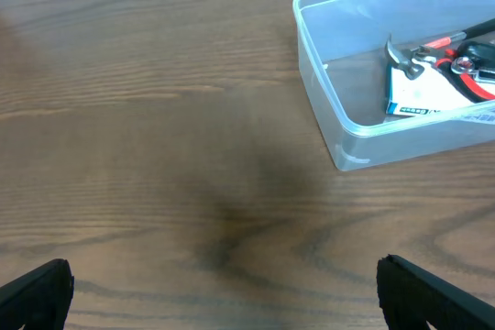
Using the camera on my hand, how far up or down is the container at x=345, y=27 from where I point, in centimetres? Write numbers in words. -> Up: seven centimetres.
Does the TCP fall short of the container after 80 centimetres along its heading? -> No.
How much do the fingers need to go left or right to get in line with the container, in centimetres? Write numbers in words. -> Right: thirteen centimetres.
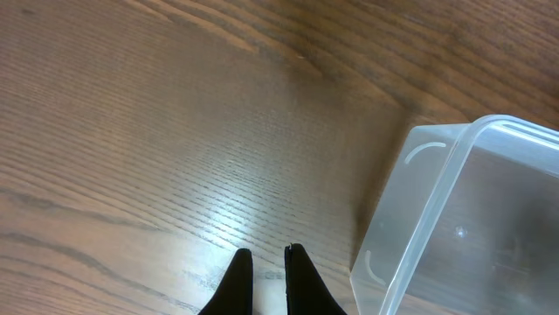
Does the TCP fall short of the container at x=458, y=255 after 20 centimetres along its heading? -> No.
How much do the fingers need to go left or right to get in line with the container, in centimetres? Write numbers in words. -> Right: seventeen centimetres.
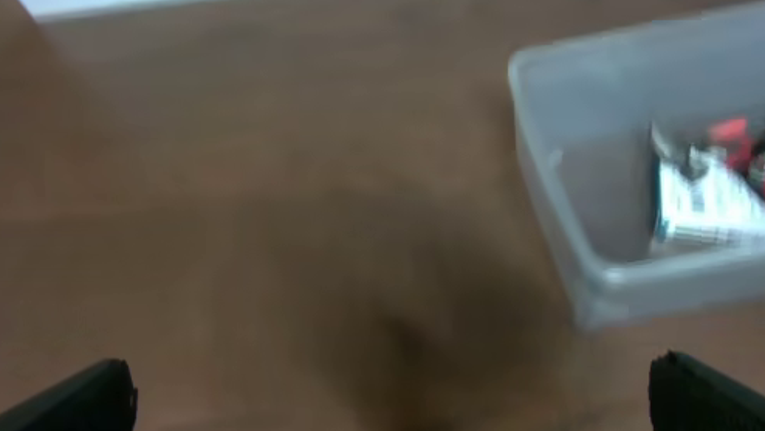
Does the TCP fall short of the container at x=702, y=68 after 78 centimetres along its heading? -> No.
How much do the fingers need to go left or right to get in line with the container, in centimetres? Write numbers in words. -> Right: twenty-three centimetres.
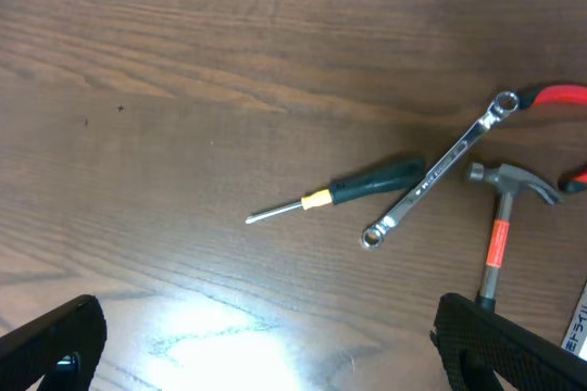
Does the TCP fall short of the screwdriver after 8 centimetres along its heading? -> Yes.
How much do the fingers need to go left or right to get in line with the screwdriver, in centimetres? Write numbers in words. -> Right: ten centimetres.
